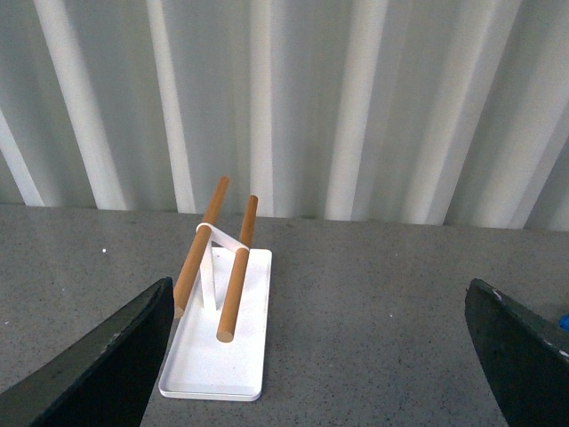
**Question:** How far is the white tray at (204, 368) displaced sideways from the gripper fingers? Measure in m.
**Answer:** left 0.10 meters

**Question:** Still short of the white tray after the jaws advance 0.41 meters straight ahead?
**Answer:** no

**Question:** Please report the up or down distance, in the wrist camera image, between the gripper's pointing line and the white tray. Measure in m.
**Answer:** down 0.28 meters

